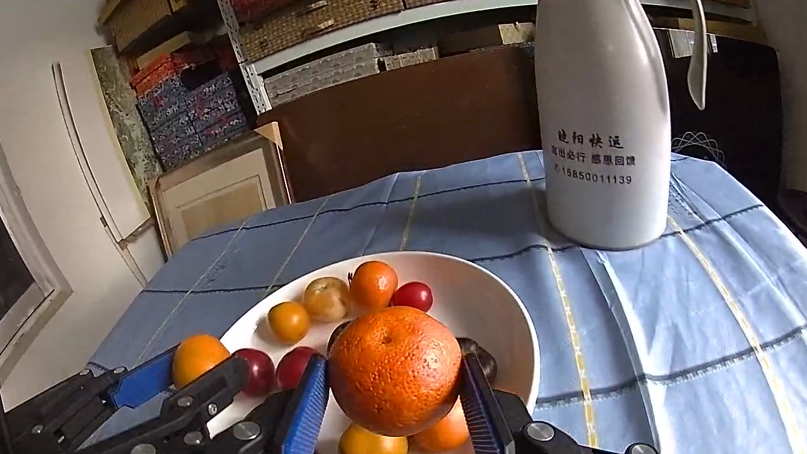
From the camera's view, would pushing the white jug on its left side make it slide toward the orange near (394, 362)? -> no
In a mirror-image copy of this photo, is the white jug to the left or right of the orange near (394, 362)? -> left
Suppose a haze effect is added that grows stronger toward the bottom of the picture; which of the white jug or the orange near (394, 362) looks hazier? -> the orange
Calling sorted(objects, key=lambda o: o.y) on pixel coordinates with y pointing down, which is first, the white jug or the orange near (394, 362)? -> the white jug
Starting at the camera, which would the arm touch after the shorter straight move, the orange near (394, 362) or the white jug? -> the orange
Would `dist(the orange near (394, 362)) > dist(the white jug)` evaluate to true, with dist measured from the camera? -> no
